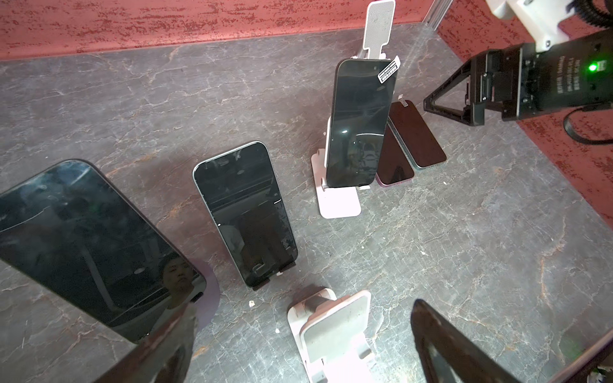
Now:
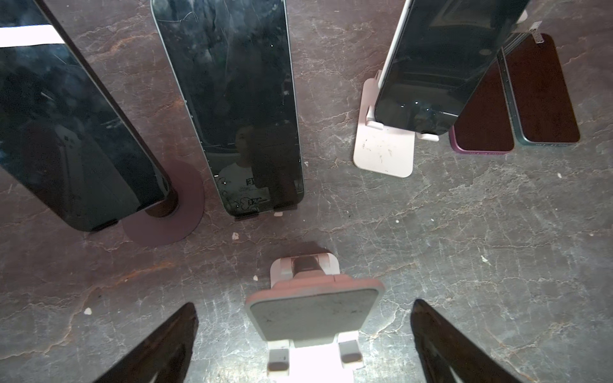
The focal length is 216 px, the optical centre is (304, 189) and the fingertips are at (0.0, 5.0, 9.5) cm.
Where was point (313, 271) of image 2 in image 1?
[326, 302]
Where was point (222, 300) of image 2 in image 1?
[256, 360]
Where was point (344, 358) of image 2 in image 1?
[361, 356]
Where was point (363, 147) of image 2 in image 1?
[324, 203]
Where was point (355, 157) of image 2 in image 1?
[321, 211]
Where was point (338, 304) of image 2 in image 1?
[349, 312]
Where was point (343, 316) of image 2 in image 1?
[354, 320]
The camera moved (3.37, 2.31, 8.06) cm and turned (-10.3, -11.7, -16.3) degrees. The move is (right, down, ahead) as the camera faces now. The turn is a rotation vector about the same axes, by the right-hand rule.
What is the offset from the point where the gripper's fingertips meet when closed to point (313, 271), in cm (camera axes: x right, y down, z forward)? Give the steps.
Same point in image 1: (326, 302)
Lens distortion: small, but non-square pixels can throw off triangulation
Depth by eye ≈ 13.3 cm
Right of the camera ≈ 0.6 cm
Down from the camera ≈ 4.8 cm
Offset = (right, down, depth) - fingertips = (0.6, 4.8, 13.3) - (0.0, 5.0, 9.5) = (0.6, -0.2, 3.8) cm
Between the fingers? no
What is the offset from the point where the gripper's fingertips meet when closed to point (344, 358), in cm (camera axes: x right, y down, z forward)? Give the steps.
Same point in image 1: (361, 356)
Lens distortion: small
With the camera's turn undone = (361, 356) rotated by (10.3, 11.7, 16.3) degrees = (359, 322)
Shift in y = 322 - 358 = -36 px
Pixels from centre = 322 - 189 = 133 px
Depth = (focal length × move down - pixels from centre × move ahead) / shift = (216 × 2.31 - 133 × 8.06) / (-36) = (498.96 - 1071.98) / (-36) = -573.02 / (-36) = 15.9 cm
Right of the camera ≈ 3.0 cm
Down from the camera ≈ 11.7 cm
Offset = (right, down, depth) - fingertips = (3.0, 11.7, 15.9) - (0.0, 5.0, 9.5) = (3.0, 6.7, 6.4) cm
Between the fingers? no
